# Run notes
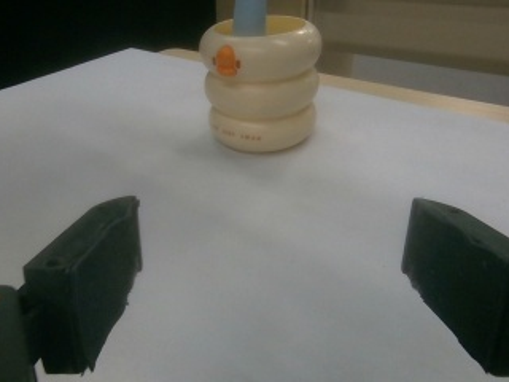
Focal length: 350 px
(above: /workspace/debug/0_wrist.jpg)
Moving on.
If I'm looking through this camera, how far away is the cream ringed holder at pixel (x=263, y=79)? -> 274 millimetres.
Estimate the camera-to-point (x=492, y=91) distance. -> 1424 millimetres.
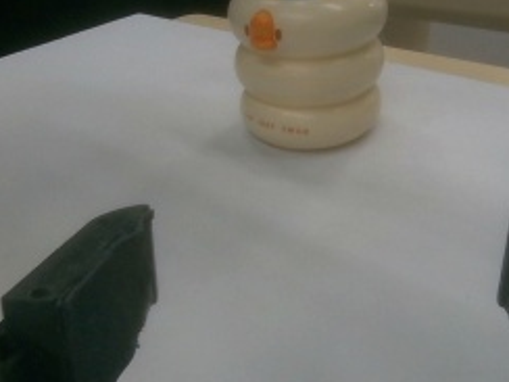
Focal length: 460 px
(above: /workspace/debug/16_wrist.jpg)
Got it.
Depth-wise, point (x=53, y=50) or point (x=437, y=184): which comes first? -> Point (x=437, y=184).
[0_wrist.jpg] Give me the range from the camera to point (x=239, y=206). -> 261 millimetres.
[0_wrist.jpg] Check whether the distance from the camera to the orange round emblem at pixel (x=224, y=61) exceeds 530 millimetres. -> No.
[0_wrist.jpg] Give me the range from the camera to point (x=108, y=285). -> 75 millimetres.
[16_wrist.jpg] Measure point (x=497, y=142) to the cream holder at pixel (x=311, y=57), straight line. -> 146 millimetres.
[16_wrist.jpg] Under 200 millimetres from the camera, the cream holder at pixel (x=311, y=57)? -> No.
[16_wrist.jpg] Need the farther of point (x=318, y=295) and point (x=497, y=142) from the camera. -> Point (x=497, y=142).
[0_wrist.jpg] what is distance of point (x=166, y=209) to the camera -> 260 millimetres.
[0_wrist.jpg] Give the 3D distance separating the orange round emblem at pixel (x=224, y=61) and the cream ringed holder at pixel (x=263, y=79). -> 33 millimetres.
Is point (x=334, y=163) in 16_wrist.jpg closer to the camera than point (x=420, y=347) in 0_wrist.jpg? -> No.
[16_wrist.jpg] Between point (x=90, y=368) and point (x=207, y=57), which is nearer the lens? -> Point (x=90, y=368).
